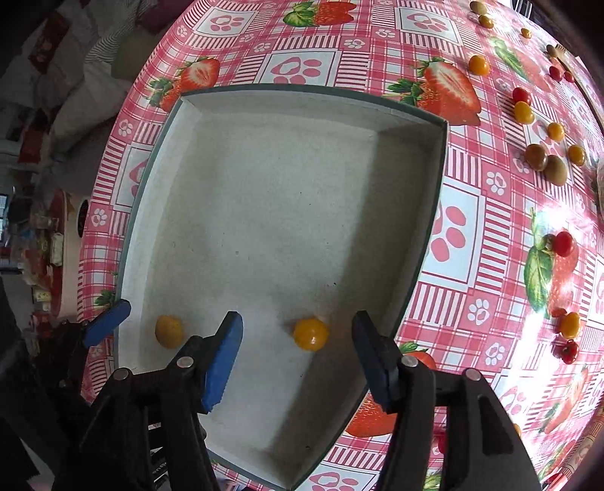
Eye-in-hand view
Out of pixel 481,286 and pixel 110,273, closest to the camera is pixel 481,286.
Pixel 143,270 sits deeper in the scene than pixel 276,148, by 0.027 metres.
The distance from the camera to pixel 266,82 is 0.168 metres.
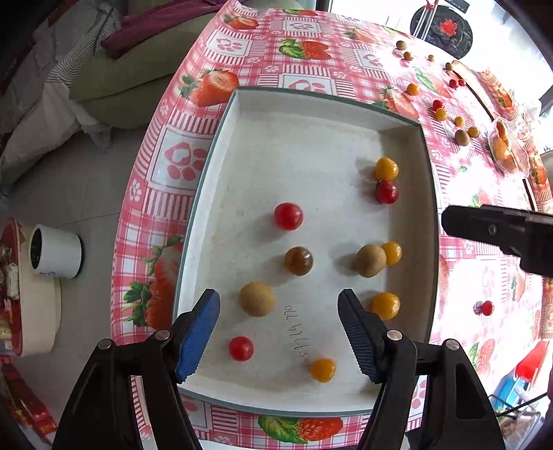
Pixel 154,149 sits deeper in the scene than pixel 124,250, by 0.026 metres.
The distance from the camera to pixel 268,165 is 0.198 metres.
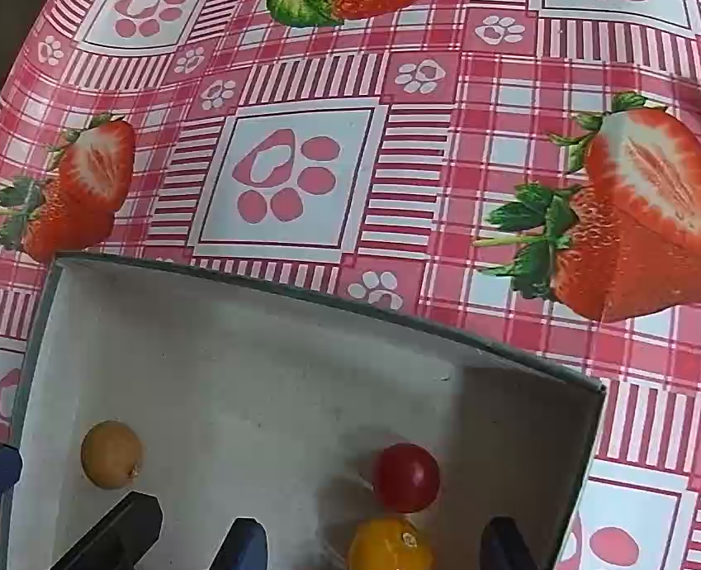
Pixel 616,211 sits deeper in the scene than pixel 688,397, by 0.023 metres.
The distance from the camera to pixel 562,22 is 0.181 metres.
